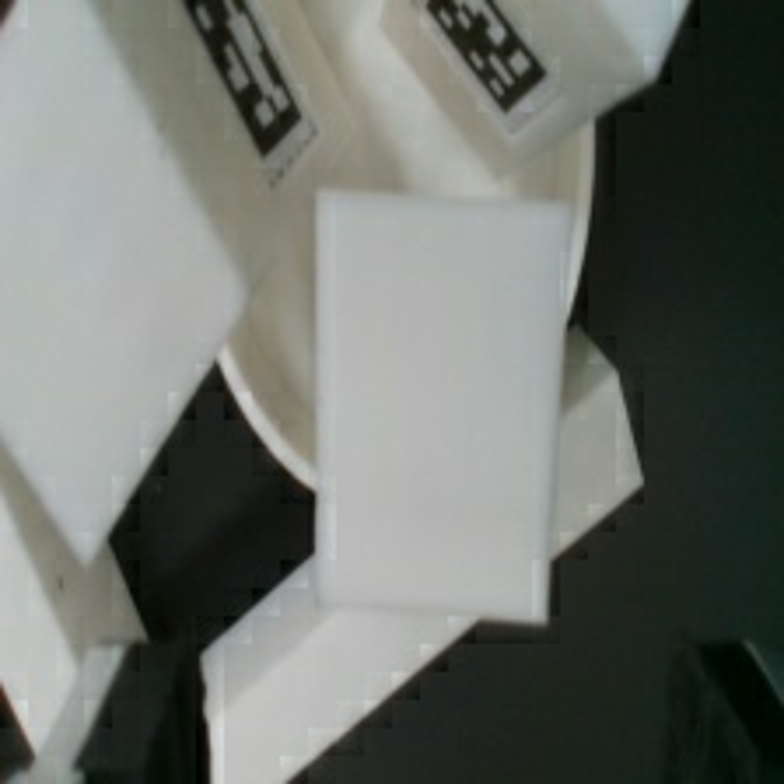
(1) Estimate the chunky white leg block @ (439, 337)'s real width, not how big it looks in the image. Tell me briefly.
Solution: Probably around 3.3 cm.
